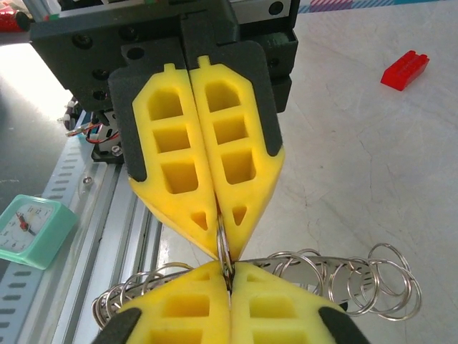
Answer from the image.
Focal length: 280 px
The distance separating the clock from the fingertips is 10.1 inches.
